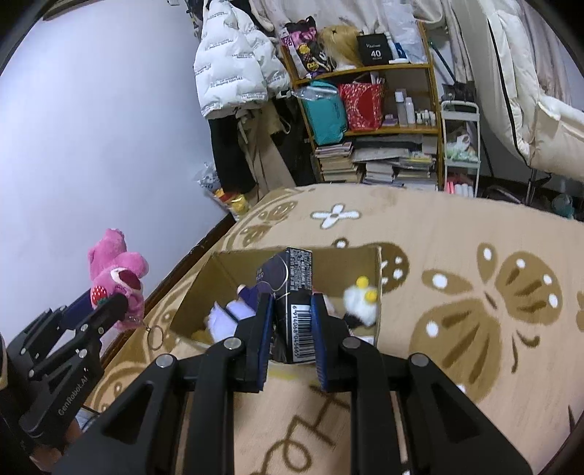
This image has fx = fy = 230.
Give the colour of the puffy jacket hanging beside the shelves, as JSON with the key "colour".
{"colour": "white"}

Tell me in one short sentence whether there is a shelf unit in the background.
Yes, a shelf unit stands in the background.

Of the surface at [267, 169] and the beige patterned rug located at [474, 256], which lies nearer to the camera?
the beige patterned rug located at [474, 256]

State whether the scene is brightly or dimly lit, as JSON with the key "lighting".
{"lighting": "bright"}

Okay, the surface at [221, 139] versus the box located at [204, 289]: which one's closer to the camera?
the box located at [204, 289]

